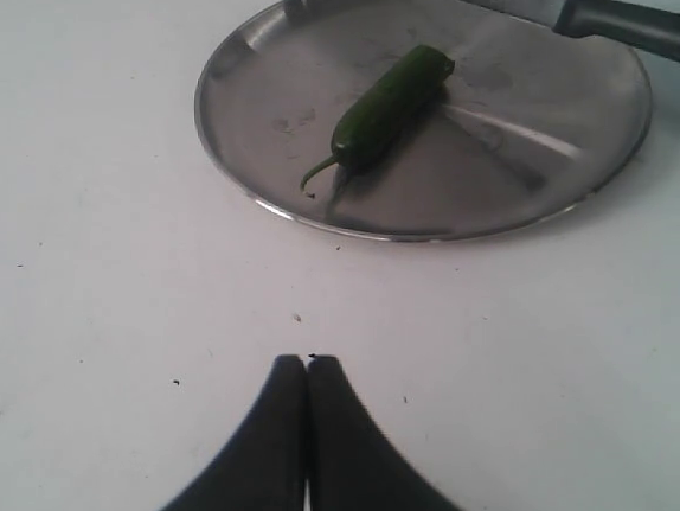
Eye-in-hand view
Q1. What is the separation between the fingertips and the knife seen at (576, 14)?
A1. Around 294 mm.

Q2. What is the separation between the fingertips and the vegetable seen at (373, 121)?
A2. Around 228 mm.

